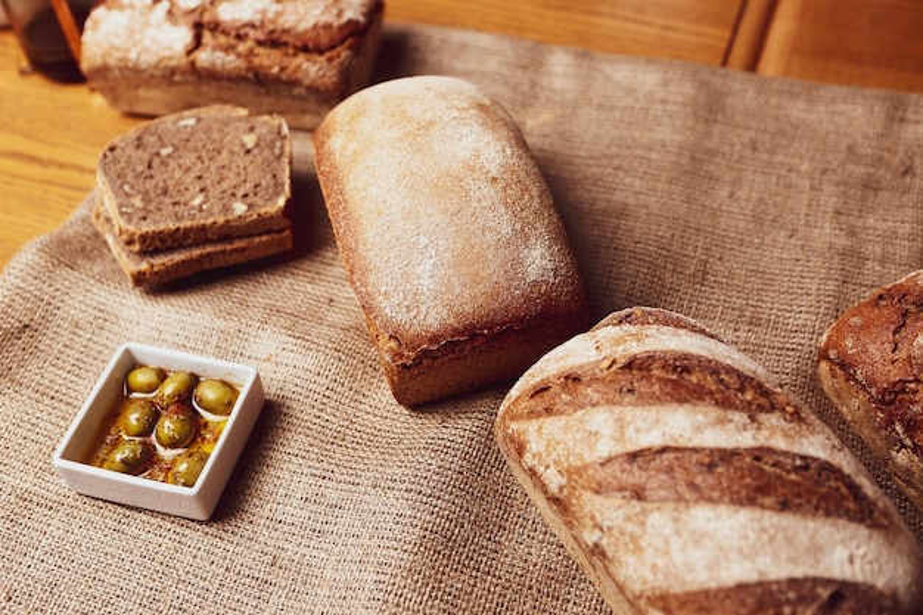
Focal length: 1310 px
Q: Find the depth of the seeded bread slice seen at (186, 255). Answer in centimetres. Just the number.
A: 71.9
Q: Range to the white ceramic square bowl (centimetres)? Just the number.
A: 62.4
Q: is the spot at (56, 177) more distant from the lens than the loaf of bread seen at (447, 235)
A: yes
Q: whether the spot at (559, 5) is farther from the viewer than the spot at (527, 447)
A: yes
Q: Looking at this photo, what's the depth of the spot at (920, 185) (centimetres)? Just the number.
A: 78.5
